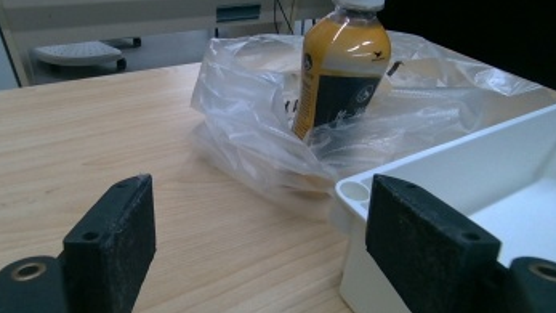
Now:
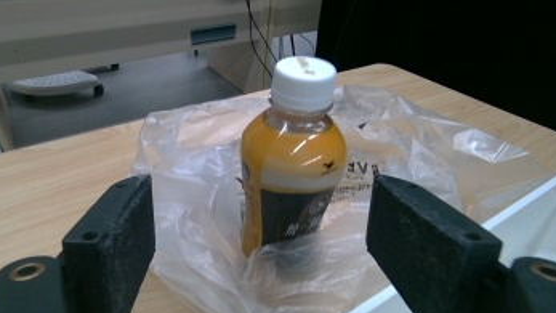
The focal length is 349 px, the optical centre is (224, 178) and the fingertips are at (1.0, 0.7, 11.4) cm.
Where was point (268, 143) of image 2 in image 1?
[331, 35]
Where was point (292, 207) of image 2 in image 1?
[344, 92]
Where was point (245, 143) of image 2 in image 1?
[311, 39]
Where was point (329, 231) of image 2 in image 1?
[372, 113]
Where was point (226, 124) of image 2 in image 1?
[272, 60]
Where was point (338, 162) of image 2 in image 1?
[385, 55]
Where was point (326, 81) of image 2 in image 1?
out of view
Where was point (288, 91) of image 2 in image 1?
out of view
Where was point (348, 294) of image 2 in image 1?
[388, 151]
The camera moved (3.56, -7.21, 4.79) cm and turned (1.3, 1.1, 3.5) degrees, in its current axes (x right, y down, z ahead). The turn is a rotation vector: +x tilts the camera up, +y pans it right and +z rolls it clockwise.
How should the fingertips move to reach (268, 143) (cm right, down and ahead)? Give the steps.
In image 1: (331, 35)
Lens distortion: small
Corrected for the turn = (331, 35) rotated by (-1.3, -1.1, -3.5) degrees = (314, 39)
Disparity in y = 39 − 143 = -104 px
Pixels from centre = 39 − 178 = -139 px
Depth = (focal length × move down − pixels from centre × move ahead) ÷ disparity = (349 × (-7.21) − (-139) × 4.79) ÷ (-104) = (-2516.29 − (-665.81)) ÷ (-104) = -1850.48 ÷ (-104) = 17.8 cm
Right of the camera = (x − centre x) × depth ÷ focal length = (268 − 224) × 17.8 ÷ 349 = 2.2 cm
Down from the camera = (y − centre y) × depth ÷ focal length = (143 − 178) × 17.8 ÷ 349 = -1.8 cm
Offset = (right, down, depth) − fingertips = (2.2, -1.8, 17.8) − (1.0, 0.7, 11.4) = (1.2, -2.5, 6.4) cm
If I closed now, would that point be between the fingertips? no
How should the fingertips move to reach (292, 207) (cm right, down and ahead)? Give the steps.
In image 1: (344, 92)
Lens distortion: small
Corrected for the turn = (344, 92) rotated by (-1.3, -1.1, -3.5) degrees = (331, 94)
Disparity in y = 94 − 207 = -113 px
Pixels from centre = 94 − 178 = -84 px
Depth = (focal length × move down − pixels from centre × move ahead) ÷ disparity = (349 × (-7.21) − (-84) × 4.79) ÷ (-113) = (-2516.29 − (-402.36)) ÷ (-113) = -2113.93 ÷ (-113) = 18.7 cm
Right of the camera = (x − centre x) × depth ÷ focal length = (292 − 224) × 18.7 ÷ 349 = 3.6 cm
Down from the camera = (y − centre y) × depth ÷ focal length = (207 − 178) × 18.7 ÷ 349 = 1.6 cm
Offset = (right, down, depth) − fingertips = (3.6, 1.6, 18.7) − (1.0, 0.7, 11.4) = (2.6, 0.9, 7.3) cm
If I closed now, would that point be between the fingertips? no
